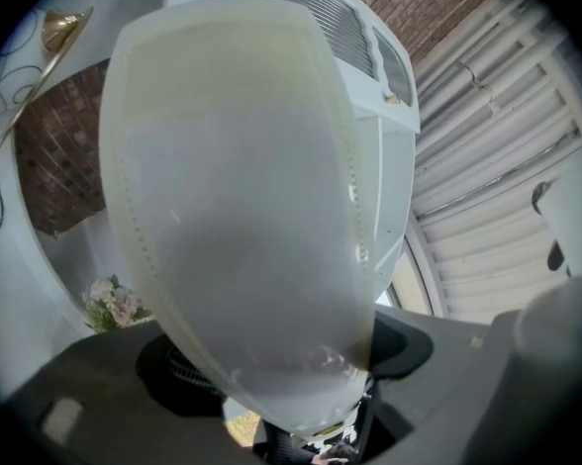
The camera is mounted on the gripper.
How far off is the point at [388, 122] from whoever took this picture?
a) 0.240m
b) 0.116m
a

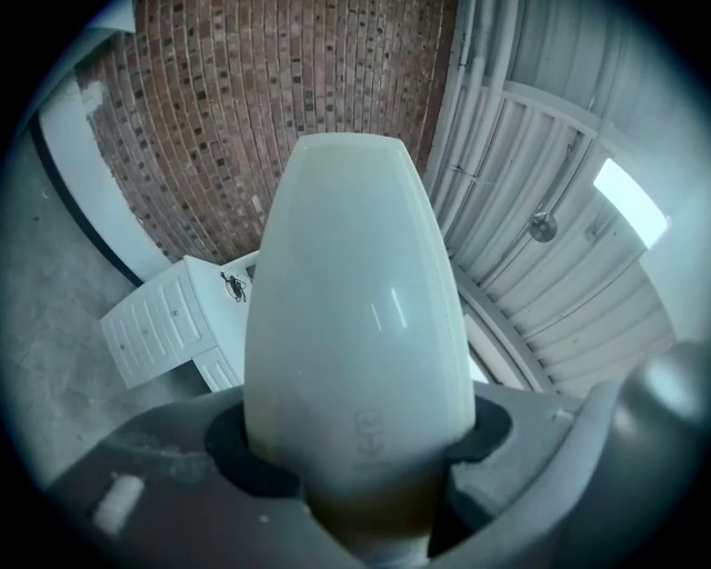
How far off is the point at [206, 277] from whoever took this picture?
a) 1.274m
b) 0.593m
b

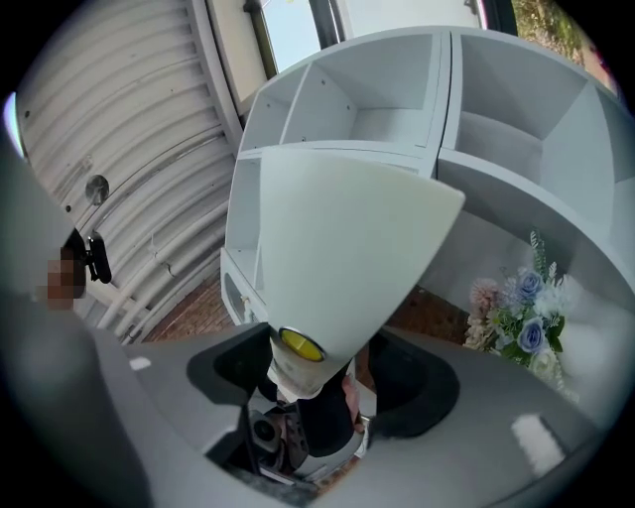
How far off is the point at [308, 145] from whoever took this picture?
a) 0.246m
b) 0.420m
a

